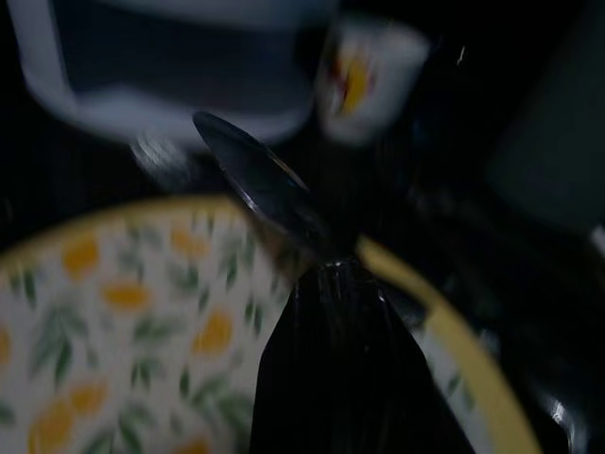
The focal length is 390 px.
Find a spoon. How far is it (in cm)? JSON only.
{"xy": [256, 184], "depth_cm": 12.9}
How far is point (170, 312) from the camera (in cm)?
14.9
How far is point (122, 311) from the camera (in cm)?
14.6
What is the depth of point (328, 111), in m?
0.321
